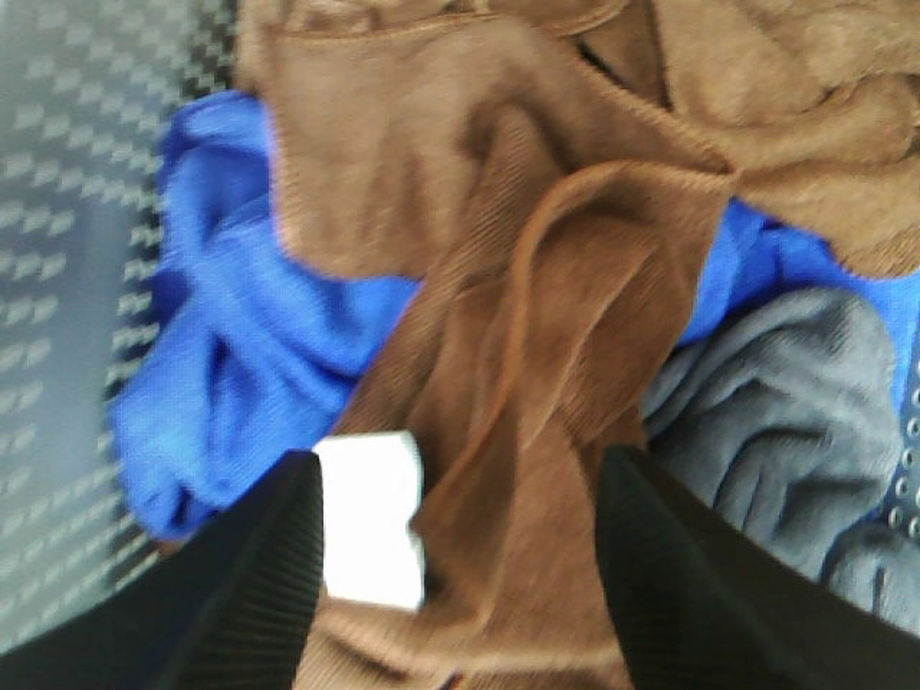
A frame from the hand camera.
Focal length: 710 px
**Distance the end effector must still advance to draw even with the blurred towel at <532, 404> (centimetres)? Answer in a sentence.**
Projected onto the approach axis, the distance from the fingertips to the blurred towel at <532, 404> comes to 5.2cm.

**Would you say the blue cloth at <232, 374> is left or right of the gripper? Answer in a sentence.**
Measured against the claw, the blue cloth at <232, 374> lies left.

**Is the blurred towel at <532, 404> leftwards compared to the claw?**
no

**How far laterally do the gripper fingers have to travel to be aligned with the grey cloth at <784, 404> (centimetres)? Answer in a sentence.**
Taken left-right from the claw, the grey cloth at <784, 404> is located 10.1cm to the right.

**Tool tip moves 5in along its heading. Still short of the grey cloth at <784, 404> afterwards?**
no

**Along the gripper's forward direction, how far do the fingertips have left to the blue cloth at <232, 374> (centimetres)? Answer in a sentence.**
The approach depth from the fingertips to the blue cloth at <232, 374> is about 9.1cm.

